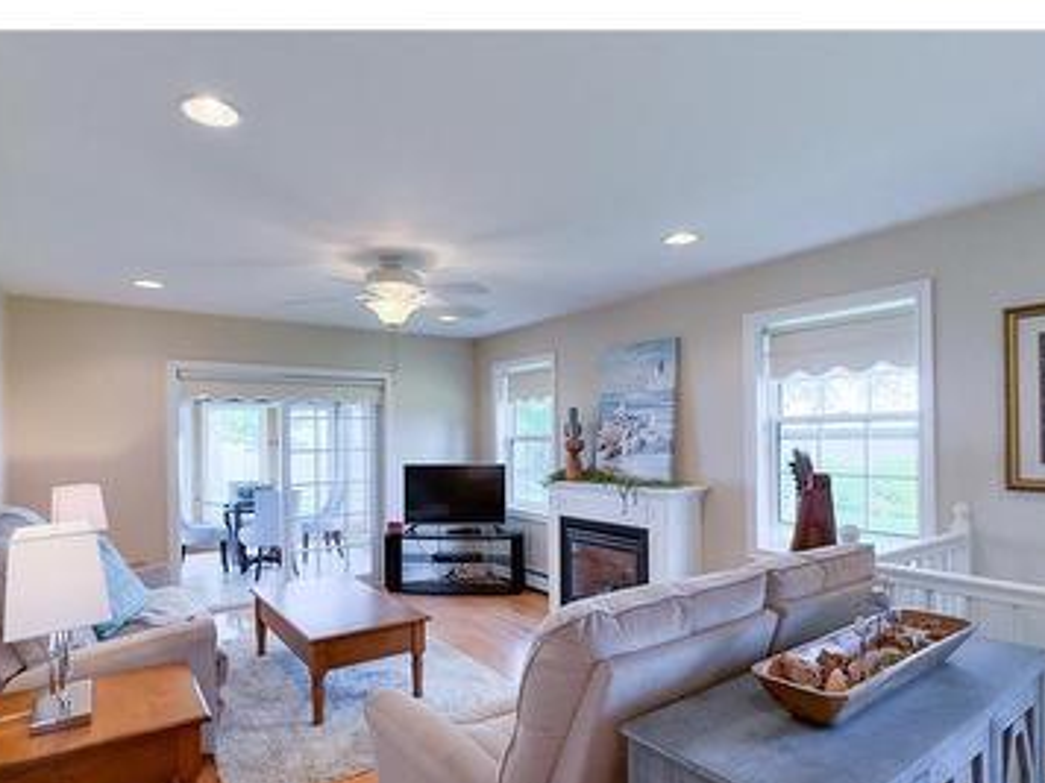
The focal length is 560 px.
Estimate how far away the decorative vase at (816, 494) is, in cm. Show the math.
Edges: (805, 451), (806, 551)
Actual size ~ 38.7 cm
Size in pixels = sqrt((806 - 805)**2 + (551 - 451)**2) = 100 px
Distance = focal length * actual size / size in pixels = 560 * 38.7 / 100 = 216.7 cm
